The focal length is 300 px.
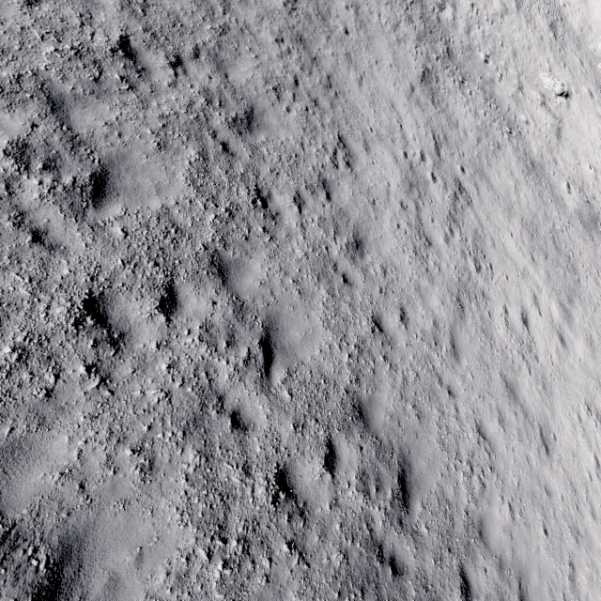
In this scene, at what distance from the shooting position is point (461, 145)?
43.3 ft

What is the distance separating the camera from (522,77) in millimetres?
17969

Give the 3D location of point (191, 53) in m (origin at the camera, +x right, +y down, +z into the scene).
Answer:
(-2.66, -5.99, 7.30)

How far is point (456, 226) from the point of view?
10.9m

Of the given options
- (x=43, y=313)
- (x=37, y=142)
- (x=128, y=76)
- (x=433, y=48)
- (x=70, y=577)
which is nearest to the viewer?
(x=70, y=577)

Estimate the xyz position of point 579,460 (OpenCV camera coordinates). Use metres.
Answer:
(8.72, 5.00, 9.38)

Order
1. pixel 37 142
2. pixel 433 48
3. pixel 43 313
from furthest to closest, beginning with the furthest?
pixel 433 48, pixel 37 142, pixel 43 313

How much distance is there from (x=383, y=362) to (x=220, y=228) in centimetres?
477

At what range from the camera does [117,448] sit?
4.12m

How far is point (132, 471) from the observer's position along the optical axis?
13.5 feet

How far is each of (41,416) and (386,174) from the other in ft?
34.0

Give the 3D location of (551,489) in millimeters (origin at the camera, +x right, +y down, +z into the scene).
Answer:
(7079, 5333, 8469)

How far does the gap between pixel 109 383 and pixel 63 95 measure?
5217mm

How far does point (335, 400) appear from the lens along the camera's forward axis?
616 cm

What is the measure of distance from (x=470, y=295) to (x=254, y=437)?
8.34m

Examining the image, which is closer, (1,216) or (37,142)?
(1,216)

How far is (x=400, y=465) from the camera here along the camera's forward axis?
21.1ft

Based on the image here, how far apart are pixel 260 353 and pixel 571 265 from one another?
48.8 ft

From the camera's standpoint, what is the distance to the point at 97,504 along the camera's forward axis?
383cm

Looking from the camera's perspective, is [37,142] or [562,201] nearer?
[37,142]

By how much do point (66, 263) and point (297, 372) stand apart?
424cm

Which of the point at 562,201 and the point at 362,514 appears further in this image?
the point at 562,201

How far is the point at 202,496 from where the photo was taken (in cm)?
444
